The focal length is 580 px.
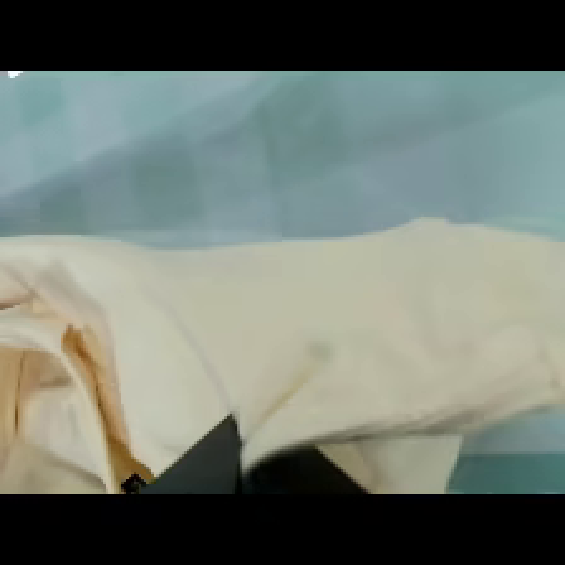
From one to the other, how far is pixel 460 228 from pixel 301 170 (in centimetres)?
7.1

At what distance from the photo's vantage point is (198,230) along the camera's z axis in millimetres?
281

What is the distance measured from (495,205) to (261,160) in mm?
101

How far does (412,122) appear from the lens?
21.7 cm

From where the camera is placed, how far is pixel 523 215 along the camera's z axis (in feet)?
0.659

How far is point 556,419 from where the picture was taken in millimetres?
205

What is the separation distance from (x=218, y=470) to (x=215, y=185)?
16.3 cm

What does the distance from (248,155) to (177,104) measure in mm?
48

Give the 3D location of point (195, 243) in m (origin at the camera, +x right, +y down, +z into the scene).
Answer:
(-0.025, -0.035, 0.284)

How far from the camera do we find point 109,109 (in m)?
0.303

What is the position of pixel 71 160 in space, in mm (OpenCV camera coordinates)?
(-97, -86, 324)

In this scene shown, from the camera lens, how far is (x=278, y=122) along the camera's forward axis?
0.814 ft

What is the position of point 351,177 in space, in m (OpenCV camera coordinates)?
(0.043, -0.055, 0.234)

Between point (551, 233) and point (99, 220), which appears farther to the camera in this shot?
point (99, 220)

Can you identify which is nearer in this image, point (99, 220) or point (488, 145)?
point (488, 145)

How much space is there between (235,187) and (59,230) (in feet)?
0.421

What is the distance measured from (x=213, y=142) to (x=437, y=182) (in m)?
0.106

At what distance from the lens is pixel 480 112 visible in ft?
0.668

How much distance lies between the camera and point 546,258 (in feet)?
0.649

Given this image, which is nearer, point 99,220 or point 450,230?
point 450,230

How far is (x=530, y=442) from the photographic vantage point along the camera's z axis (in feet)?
0.690
